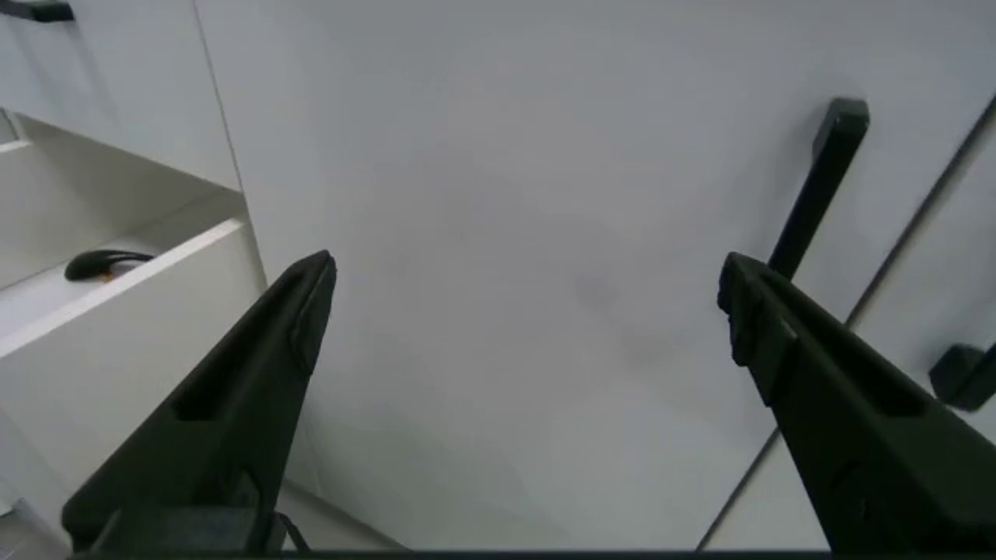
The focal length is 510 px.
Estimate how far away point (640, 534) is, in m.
0.38
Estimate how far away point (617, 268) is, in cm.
27.5
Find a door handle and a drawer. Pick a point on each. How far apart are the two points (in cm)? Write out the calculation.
Door handle: at (962, 372), depth ≈ 20.5 cm
Drawer: at (105, 72), depth ≈ 38.0 cm
Difference in the image plane ≈ 52.3 cm
Depth difference = 38.0 − 20.5 = 17.5 cm
Distance = √(difference in the image plane² + depth difference²) = √(52.3² + 17.5²) = 55.2 cm
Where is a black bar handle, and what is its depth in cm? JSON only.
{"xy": [845, 122], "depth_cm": 18.2}
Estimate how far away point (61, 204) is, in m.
0.57
